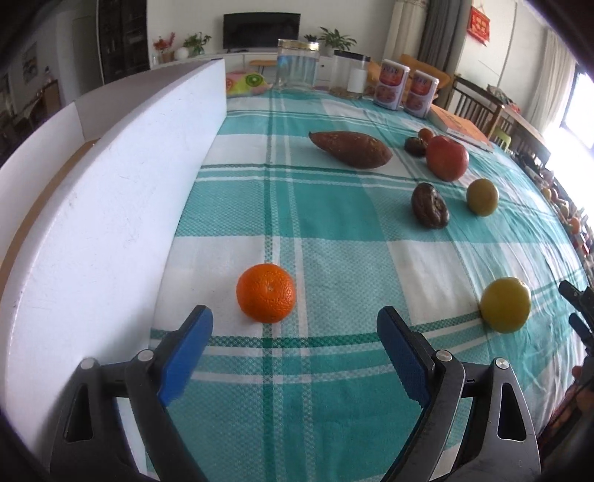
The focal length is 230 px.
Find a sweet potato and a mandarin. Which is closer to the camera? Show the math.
Sweet potato: at (350, 150), depth ≈ 22.8 cm
Mandarin: at (266, 293), depth ≈ 12.0 cm
Depths: 12.0 < 22.8
Closer: mandarin
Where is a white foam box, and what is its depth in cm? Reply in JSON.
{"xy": [111, 207], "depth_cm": 8.2}
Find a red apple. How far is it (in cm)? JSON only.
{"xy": [447, 158], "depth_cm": 23.3}
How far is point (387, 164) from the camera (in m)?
0.261
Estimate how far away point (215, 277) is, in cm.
14.9
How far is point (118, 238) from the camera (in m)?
0.090
